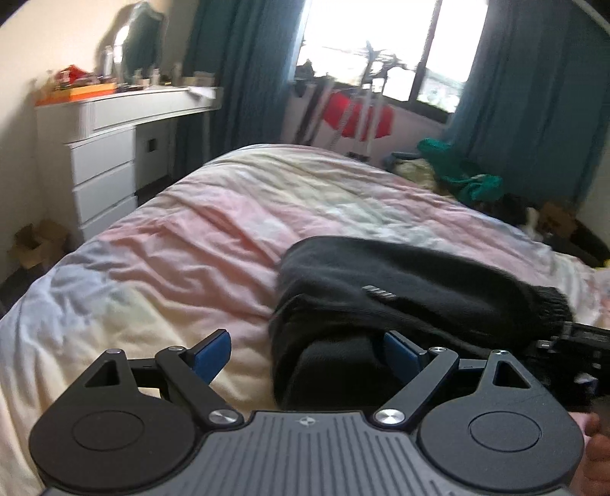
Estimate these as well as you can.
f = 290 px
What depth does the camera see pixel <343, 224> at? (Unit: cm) 51.7 centimeters
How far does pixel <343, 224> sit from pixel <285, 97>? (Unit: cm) 159.1 centimeters
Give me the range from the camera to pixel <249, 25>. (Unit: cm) 140.1 centimeters
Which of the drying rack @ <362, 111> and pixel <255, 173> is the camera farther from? the drying rack @ <362, 111>
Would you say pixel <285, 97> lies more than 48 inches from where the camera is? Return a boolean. true
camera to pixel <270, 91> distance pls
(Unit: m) 1.645 meters
